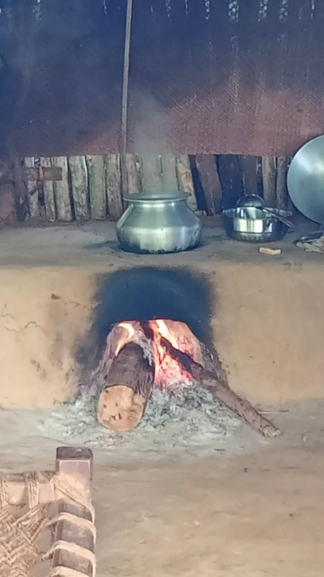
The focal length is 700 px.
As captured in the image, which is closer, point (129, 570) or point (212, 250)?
point (129, 570)

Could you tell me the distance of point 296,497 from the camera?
7.59 ft

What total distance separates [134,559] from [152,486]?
41cm

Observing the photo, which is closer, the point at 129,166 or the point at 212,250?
the point at 212,250

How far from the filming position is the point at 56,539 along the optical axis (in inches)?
62.4

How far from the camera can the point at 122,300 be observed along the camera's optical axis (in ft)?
9.59

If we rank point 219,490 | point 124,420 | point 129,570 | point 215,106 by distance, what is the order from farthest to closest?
1. point 215,106
2. point 124,420
3. point 219,490
4. point 129,570

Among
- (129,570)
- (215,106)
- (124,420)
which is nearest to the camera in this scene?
(129,570)

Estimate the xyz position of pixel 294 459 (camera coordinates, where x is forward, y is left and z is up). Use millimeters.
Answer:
(2562, -484, -624)

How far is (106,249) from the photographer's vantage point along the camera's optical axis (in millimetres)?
3219

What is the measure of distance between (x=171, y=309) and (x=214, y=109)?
44.5 inches

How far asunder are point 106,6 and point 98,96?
43 centimetres

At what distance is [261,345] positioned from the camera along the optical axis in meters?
2.97

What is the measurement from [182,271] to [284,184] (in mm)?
1189

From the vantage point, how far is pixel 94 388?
299 centimetres

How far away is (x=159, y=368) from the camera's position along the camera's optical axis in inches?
123

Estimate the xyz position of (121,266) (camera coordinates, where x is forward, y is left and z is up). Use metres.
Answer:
(2.90, 0.17, 0.09)

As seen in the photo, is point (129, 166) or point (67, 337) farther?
point (129, 166)

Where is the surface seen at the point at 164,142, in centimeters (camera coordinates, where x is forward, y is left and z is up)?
(351, -1, 73)

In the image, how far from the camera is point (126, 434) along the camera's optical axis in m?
2.77

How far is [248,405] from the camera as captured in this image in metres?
2.87

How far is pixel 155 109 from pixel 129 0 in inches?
20.3

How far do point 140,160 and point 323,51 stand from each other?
43.2 inches
